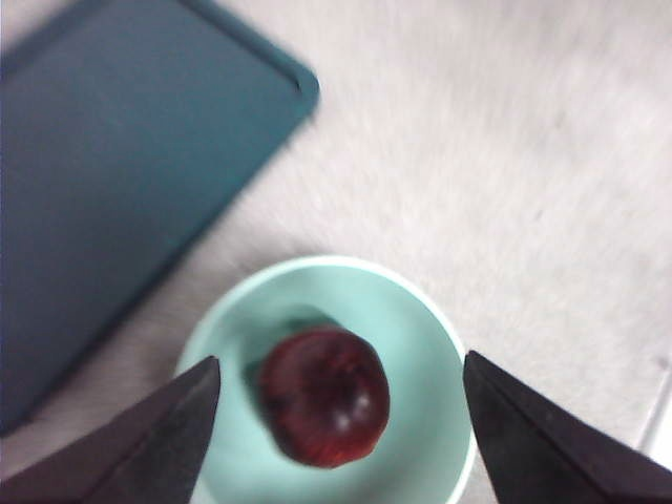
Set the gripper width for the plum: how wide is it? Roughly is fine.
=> 5 centimetres.
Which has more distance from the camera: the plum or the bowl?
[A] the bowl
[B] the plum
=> [A] the bowl
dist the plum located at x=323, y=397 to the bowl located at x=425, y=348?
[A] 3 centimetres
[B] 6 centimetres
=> [B] 6 centimetres
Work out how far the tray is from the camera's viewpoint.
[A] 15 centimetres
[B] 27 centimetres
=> [B] 27 centimetres
